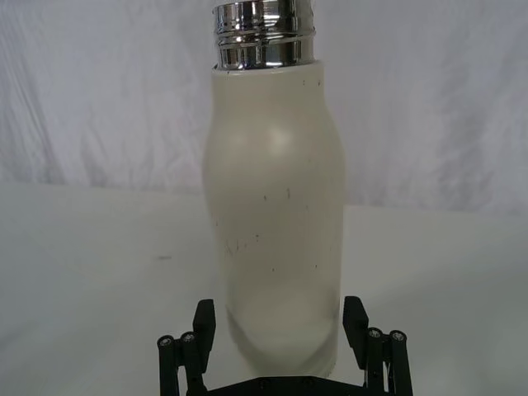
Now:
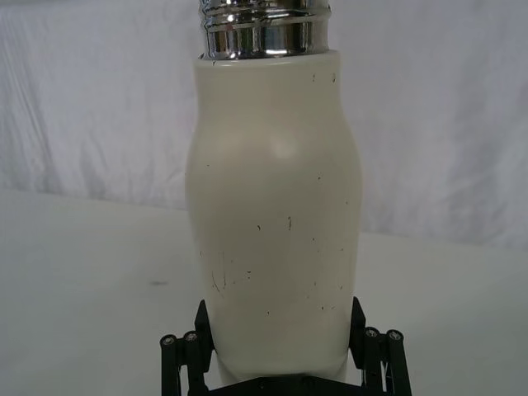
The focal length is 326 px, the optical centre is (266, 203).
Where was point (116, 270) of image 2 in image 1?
[122, 249]
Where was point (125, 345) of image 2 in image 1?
[136, 312]
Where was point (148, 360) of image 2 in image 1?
[158, 323]
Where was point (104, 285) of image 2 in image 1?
[112, 263]
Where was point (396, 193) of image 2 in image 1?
[387, 167]
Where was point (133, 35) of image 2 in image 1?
[126, 25]
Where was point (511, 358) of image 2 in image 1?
[491, 304]
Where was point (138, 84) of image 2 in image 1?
[133, 73]
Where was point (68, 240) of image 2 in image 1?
[74, 226]
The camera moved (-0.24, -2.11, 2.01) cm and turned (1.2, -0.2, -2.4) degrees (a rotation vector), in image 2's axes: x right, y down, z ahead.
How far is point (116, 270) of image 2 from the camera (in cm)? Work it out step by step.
Same point in image 1: (122, 249)
Lens distortion: small
Without the rotation = (122, 249) rotated by (-1.2, 0.2, 2.4) degrees = (121, 250)
Parallax in y = 250 - 270 = -20 px
Pixels from centre = 250 - 203 = 47 px
Depth = (focal length * move down - pixels from centre * move ahead) / parallax = (326 * (-2.11) - 47 * 2.01) / (-20) = (-687.86 - 94.47) / (-20) = -782.33 / (-20) = 39.1 cm
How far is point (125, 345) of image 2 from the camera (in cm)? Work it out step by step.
Same point in image 1: (136, 312)
Lens distortion: small
Without the rotation = (136, 312) rotated by (-1.2, 0.2, 2.4) degrees = (132, 314)
Parallax in y = 314 - 345 = -31 px
Pixels from centre = 314 - 203 = 111 px
Depth = (focal length * move down - pixels from centre * move ahead) / parallax = (326 * (-2.11) - 111 * 2.01) / (-31) = (-687.86 - 223.11) / (-31) = -910.97 / (-31) = 29.4 cm
